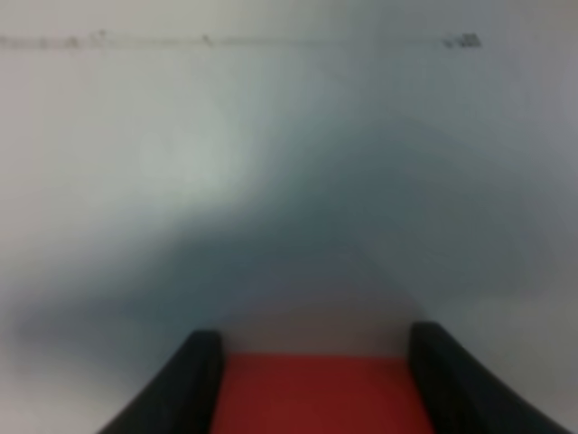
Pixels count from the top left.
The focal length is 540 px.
Checking: how far is point column 476, row 97 from my camera right now in inches? Roughly is fine. Just the number.
Answer:
4
Quick one: depth of point column 463, row 274 in inches? Roughly is fine. Just the number.
Answer:
5
Depth reading at point column 558, row 24 in inches? Roughly is fine. Just the number.
Answer:
4
Find the depth of point column 267, row 376. Answer in inches. Roughly is fine. Just the number.
Answer:
5
What's the depth to point column 428, row 380 in inches? Roughly is fine. Just the number.
Answer:
4
What distance separates point column 209, row 108 from point column 267, row 376 in inches? Roughly is fine. Just the number.
Answer:
2
